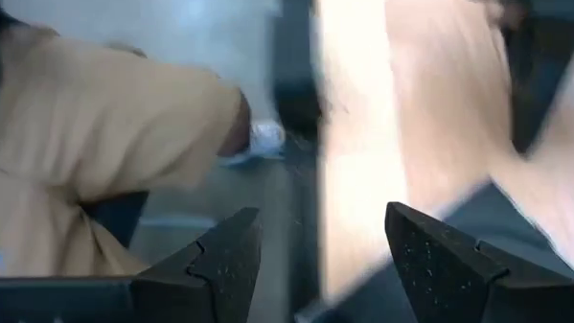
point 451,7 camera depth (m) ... 0.19
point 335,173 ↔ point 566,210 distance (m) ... 0.11
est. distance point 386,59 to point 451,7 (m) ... 0.06
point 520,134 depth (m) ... 0.16
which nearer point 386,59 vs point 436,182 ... point 436,182
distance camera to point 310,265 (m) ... 0.16
